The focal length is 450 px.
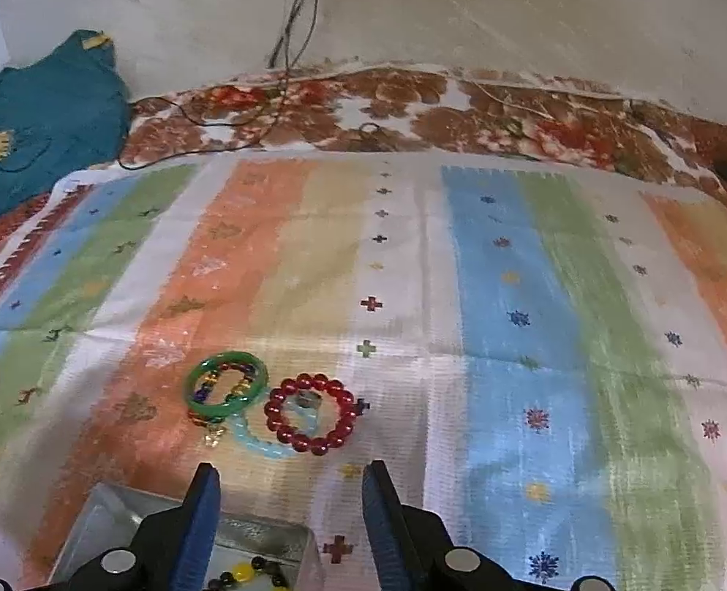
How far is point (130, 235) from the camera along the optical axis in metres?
0.558

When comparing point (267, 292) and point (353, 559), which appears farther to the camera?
point (267, 292)

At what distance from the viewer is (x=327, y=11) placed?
0.842 meters

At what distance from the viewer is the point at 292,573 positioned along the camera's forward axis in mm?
237

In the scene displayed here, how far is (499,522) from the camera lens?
264mm

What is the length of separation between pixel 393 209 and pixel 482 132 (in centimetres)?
32.3

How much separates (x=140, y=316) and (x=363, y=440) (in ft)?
0.902

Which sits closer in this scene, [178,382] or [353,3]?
[178,382]

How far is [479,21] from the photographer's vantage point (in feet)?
2.652

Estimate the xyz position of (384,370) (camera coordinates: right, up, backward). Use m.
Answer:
(0.017, -0.061, -0.367)

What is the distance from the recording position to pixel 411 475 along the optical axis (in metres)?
0.293

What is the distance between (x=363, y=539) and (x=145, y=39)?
45.91 inches

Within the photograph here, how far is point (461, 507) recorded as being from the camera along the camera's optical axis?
275 mm

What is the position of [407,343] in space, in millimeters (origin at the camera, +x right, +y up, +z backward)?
(39, -41, -389)

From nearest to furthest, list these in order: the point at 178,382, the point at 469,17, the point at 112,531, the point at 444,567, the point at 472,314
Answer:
1. the point at 444,567
2. the point at 112,531
3. the point at 178,382
4. the point at 472,314
5. the point at 469,17

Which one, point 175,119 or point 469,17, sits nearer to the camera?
point 469,17

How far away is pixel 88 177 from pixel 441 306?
2.379ft

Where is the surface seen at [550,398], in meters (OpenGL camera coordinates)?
(0.156, -0.079, -0.342)

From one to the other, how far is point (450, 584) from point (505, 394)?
295 millimetres

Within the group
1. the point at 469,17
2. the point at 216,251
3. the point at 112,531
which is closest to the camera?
the point at 112,531

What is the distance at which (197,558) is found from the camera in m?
0.081

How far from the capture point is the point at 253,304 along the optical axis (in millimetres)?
438

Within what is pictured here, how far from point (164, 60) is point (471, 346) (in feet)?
3.358
